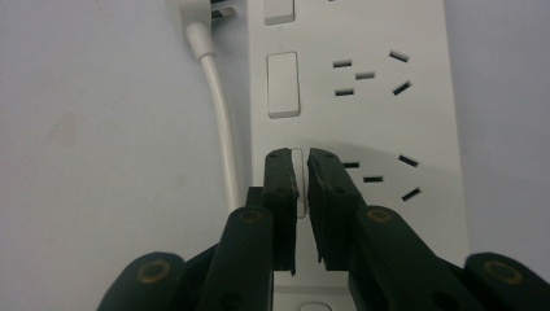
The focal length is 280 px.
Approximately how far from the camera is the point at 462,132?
135 millimetres

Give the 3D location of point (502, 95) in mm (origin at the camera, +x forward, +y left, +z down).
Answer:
(133, -108, -28)

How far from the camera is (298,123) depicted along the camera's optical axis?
126 mm

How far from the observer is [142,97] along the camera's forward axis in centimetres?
17.2

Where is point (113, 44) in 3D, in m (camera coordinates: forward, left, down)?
(0.180, 0.103, -0.071)

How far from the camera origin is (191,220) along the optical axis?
16.0 cm

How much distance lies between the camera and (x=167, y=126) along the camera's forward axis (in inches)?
6.59

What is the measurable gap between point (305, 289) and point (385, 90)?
91 mm

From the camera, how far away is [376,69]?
0.394 feet

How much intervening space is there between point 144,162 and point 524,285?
171mm

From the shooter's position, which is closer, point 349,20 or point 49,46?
point 349,20

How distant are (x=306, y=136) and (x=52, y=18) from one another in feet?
0.65

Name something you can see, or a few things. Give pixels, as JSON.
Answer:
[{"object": "rocker switch", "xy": [297, 157]}]

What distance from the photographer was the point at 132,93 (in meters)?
0.17

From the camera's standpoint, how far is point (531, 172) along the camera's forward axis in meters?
0.13

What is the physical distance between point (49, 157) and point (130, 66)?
81 millimetres

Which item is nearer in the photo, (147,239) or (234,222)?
(234,222)

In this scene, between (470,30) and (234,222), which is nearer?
(234,222)
